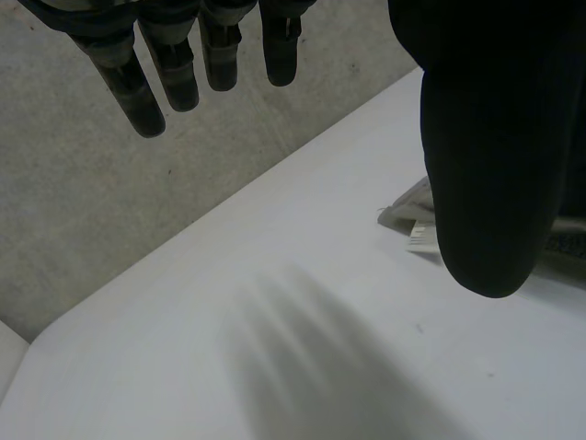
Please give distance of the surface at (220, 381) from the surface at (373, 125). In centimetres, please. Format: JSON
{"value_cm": 48.4}
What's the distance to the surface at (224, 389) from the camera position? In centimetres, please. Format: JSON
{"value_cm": 28.5}
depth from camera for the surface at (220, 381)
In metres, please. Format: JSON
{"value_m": 0.296}
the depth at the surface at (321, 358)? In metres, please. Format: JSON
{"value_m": 0.258}
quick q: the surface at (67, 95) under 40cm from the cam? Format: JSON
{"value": false}
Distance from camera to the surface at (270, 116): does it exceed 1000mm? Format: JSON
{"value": false}
